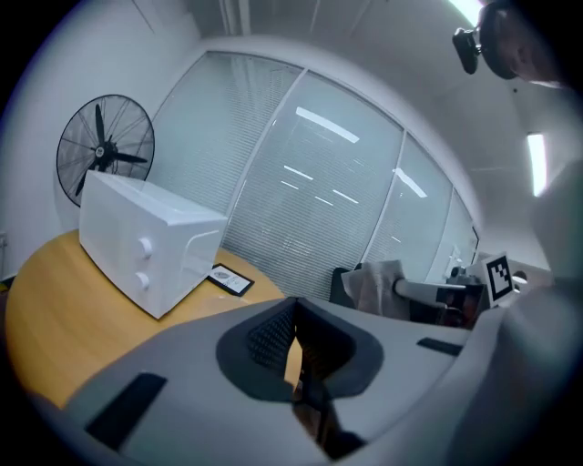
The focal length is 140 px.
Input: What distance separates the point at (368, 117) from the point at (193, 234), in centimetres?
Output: They're about 149 cm apart.
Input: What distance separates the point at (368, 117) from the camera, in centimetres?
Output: Approximately 91 cm.
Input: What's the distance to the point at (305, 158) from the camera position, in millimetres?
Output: Its depth is about 908 mm.
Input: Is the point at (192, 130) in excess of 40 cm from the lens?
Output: Yes.
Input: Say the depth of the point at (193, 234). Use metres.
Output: Roughly 0.28 m.
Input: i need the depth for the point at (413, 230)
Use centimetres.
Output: Its depth is about 112 cm.
